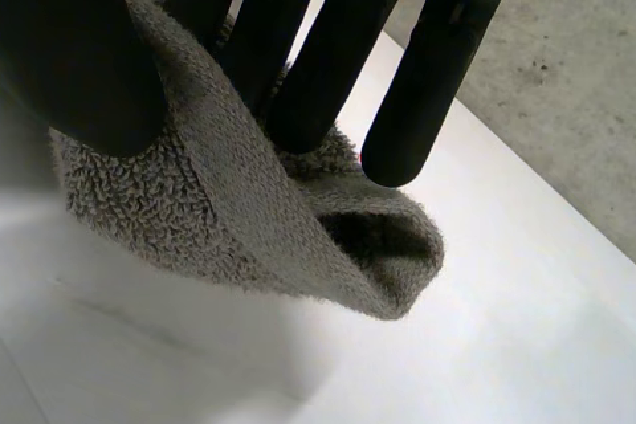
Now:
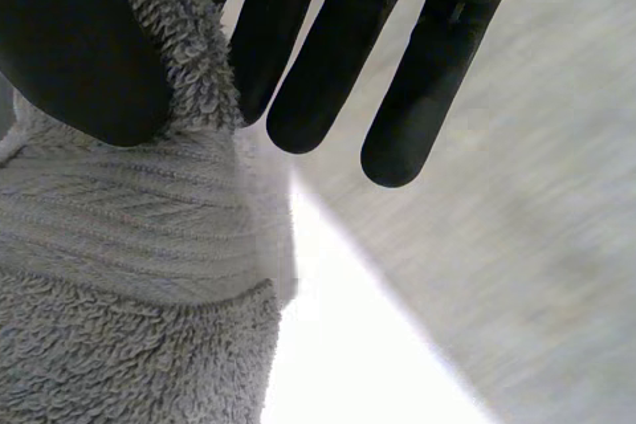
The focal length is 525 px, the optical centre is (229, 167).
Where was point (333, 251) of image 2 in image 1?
[505, 152]
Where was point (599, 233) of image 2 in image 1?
out of view
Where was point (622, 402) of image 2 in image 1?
out of view
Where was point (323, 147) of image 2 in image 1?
[484, 45]
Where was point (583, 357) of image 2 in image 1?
out of view
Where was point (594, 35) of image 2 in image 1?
out of view
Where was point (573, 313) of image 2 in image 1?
out of view
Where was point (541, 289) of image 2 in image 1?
out of view
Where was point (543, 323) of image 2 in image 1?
out of view
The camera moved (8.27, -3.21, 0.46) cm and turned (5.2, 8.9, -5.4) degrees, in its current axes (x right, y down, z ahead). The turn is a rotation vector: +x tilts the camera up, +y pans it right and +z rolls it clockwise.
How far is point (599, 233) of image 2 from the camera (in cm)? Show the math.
In image 1: out of view, so can't triangulate
Depth by eye: about 45.6 cm
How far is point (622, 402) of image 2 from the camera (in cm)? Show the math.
In image 1: out of view, so can't triangulate
Depth by eye: about 45.4 cm
